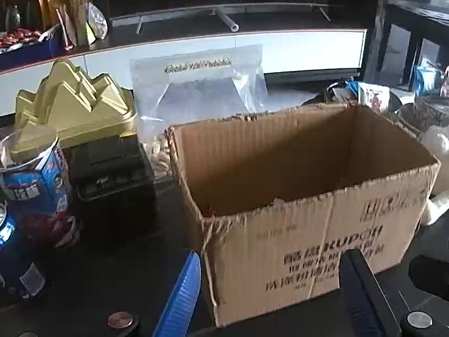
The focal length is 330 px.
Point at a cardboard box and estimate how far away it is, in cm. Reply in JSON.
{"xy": [283, 191], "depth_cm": 42.7}
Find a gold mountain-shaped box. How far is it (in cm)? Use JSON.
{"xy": [88, 110], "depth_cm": 41.3}
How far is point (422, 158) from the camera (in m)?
0.315
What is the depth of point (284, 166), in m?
0.406
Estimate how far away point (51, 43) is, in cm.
107.3
